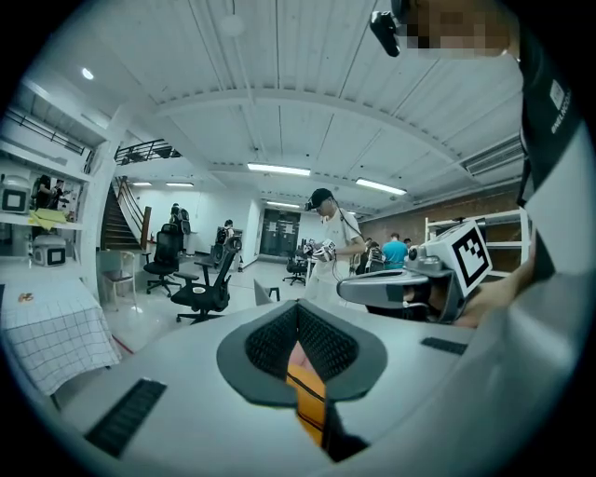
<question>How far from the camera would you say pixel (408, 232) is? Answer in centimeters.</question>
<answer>355.2</answer>
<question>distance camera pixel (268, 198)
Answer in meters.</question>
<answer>4.738</answer>
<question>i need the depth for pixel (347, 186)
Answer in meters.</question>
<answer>3.349</answer>
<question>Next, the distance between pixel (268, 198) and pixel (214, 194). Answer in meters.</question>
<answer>1.828</answer>
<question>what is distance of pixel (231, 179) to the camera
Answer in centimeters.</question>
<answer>399.0</answer>
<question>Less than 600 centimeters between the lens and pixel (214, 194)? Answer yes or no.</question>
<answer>Yes</answer>
